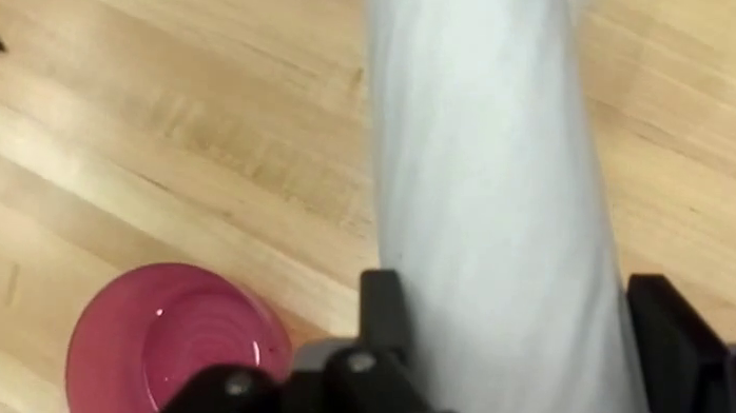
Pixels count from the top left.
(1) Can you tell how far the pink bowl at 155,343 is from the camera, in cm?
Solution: approx. 41.8 cm
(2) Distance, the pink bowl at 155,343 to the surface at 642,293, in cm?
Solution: approx. 31.9 cm
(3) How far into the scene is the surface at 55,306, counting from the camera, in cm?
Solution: approx. 45.0 cm
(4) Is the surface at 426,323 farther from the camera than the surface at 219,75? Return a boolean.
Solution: false
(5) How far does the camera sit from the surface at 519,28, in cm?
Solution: approx. 16.6 cm
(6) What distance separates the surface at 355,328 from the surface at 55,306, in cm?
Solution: approx. 18.1 cm
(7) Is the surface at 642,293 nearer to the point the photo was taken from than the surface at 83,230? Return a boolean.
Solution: true
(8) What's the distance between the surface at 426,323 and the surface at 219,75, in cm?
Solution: approx. 30.4 cm
